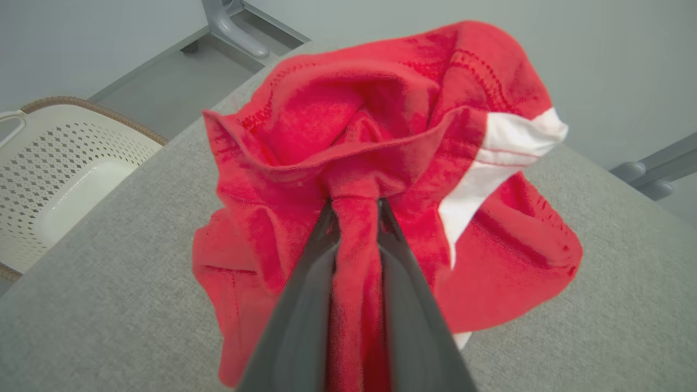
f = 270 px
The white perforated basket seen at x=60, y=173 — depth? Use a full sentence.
Relative to the camera, the white perforated basket seen at x=60, y=173 sits at a depth of 440 millimeters.

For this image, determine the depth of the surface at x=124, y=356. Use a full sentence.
The depth of the surface at x=124, y=356 is 123 millimeters.

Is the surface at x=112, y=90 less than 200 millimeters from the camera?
no

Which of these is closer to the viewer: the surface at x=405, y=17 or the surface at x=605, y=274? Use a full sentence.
Checking the surface at x=405, y=17 against the surface at x=605, y=274, the one with less depth is the surface at x=605, y=274.

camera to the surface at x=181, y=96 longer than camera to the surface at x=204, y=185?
yes

